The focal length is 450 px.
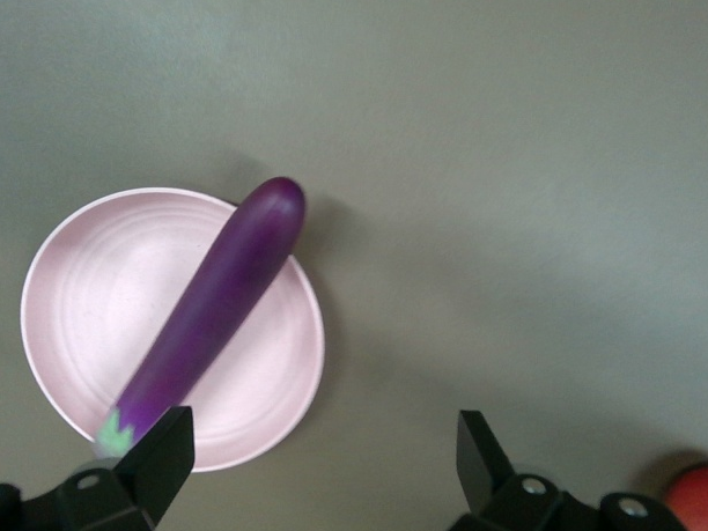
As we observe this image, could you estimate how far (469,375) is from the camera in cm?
32.3

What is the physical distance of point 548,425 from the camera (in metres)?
0.331

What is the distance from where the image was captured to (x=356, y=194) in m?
0.295

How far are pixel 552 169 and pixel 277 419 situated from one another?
250 millimetres

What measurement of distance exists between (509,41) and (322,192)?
148 mm

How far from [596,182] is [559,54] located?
8.3cm

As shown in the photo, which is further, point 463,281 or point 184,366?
point 463,281

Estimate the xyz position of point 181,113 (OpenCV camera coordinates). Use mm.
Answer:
(-111, -97, 286)

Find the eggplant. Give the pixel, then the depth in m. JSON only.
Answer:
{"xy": [216, 308], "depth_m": 0.254}

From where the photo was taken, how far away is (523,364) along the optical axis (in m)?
0.320

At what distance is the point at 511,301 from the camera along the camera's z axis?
310mm

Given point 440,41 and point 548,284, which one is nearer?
point 440,41

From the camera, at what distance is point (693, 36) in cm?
26.9

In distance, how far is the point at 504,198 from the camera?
29.4 centimetres

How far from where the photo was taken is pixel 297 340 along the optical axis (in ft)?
1.011

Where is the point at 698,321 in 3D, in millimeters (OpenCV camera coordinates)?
(241, 39, 310)

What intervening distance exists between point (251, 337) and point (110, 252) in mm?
110
